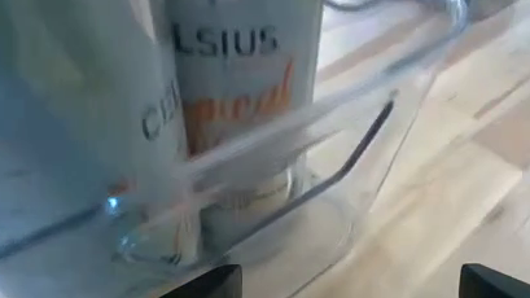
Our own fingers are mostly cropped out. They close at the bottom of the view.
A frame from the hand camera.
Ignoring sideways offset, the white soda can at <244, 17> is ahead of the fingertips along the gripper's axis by 2 cm.
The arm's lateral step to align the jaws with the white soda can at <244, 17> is 3 cm to the left.
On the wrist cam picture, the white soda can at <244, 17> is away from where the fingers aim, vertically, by 7 cm up.
